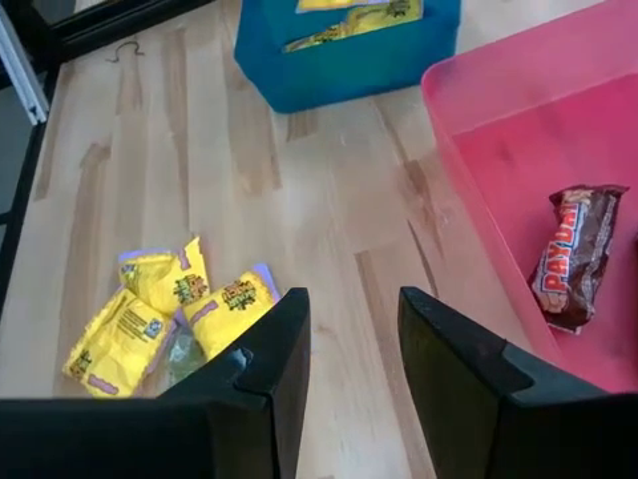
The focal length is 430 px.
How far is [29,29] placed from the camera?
551 mm

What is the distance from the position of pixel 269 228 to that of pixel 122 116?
0.257 meters

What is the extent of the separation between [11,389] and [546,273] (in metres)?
0.396

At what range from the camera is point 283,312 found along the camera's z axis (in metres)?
0.090

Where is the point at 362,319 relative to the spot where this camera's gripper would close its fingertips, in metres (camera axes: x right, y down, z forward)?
(0.017, 0.035, 0.178)

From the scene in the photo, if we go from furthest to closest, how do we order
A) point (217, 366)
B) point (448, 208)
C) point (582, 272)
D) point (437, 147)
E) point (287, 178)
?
point (287, 178) → point (437, 147) → point (448, 208) → point (582, 272) → point (217, 366)

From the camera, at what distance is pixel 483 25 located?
0.386 m

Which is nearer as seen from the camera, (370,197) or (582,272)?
(582,272)

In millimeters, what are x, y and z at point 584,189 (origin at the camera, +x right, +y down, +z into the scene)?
(158, -30, 254)

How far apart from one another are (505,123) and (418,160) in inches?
2.83

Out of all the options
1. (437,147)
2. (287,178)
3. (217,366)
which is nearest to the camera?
(217,366)

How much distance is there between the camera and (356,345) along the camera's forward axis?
0.280m

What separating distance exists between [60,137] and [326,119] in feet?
1.052

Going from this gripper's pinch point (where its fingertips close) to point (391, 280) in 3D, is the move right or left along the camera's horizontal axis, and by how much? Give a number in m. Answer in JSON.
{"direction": "right", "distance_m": 0.037}

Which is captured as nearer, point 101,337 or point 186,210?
point 101,337

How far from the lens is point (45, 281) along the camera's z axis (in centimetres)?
38.8

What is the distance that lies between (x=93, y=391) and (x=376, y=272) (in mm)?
217

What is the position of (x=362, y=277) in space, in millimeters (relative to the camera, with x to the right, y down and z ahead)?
(30, 26, 302)

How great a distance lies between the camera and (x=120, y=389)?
30.3cm

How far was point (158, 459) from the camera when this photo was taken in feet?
0.119

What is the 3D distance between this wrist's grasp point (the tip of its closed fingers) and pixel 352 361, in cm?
17.7

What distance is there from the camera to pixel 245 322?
0.293 meters

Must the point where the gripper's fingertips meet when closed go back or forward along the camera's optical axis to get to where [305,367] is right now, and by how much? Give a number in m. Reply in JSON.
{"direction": "back", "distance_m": 0.023}

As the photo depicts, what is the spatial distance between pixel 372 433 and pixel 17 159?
1.814 ft

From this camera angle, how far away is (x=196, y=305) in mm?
304

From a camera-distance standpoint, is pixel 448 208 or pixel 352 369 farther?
pixel 448 208

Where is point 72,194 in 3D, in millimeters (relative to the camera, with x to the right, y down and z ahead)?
(-249, -45, 437)
